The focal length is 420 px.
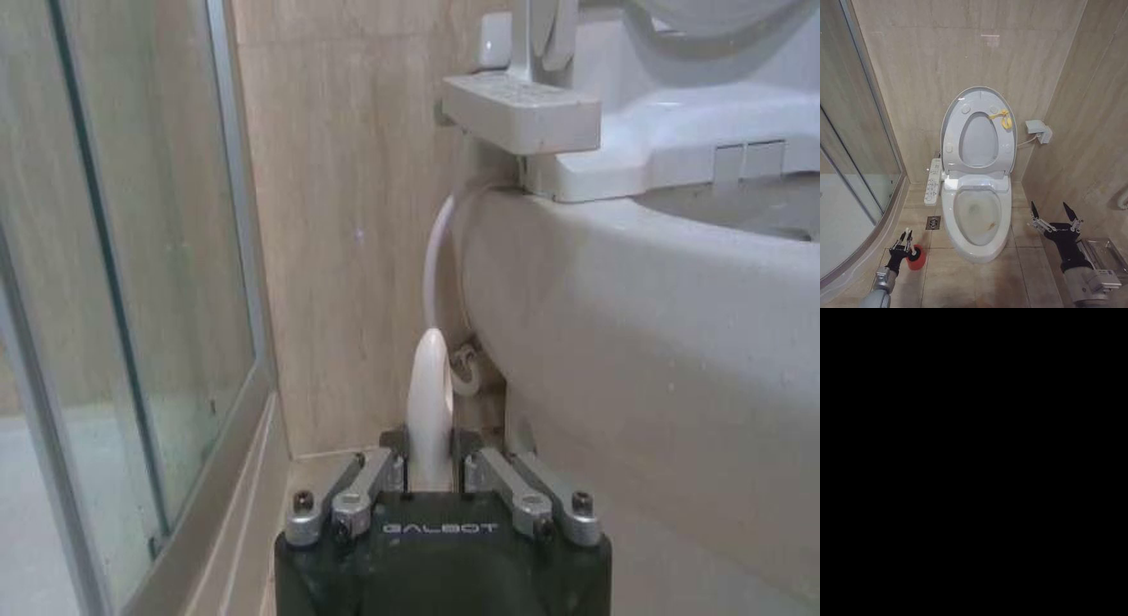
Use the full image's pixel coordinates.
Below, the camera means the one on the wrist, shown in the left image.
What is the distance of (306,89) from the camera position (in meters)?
0.722

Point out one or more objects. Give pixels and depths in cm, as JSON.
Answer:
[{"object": "upright toilet brush", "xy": [428, 399], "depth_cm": 19.0}]

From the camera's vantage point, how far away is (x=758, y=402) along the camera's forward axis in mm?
246

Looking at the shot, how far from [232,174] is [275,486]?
0.427 m

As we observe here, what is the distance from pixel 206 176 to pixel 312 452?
0.427 meters

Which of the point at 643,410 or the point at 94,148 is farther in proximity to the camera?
the point at 94,148

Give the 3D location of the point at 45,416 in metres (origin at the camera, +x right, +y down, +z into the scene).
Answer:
(-0.293, 0.061, 0.328)

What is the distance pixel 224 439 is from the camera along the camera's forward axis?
0.665m

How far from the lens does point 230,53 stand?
67.9cm

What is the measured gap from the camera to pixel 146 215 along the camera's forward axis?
1.539 ft

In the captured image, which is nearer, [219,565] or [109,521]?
[109,521]

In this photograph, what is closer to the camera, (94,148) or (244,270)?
(94,148)

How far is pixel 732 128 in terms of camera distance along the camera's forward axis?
17.54 inches

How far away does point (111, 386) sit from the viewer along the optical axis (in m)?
0.379

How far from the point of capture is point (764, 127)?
1.462 ft

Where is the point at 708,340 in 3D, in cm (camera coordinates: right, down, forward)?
(19.3, 1.3, 26.9)

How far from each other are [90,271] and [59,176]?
6.3 centimetres

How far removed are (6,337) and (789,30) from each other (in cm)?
77.7
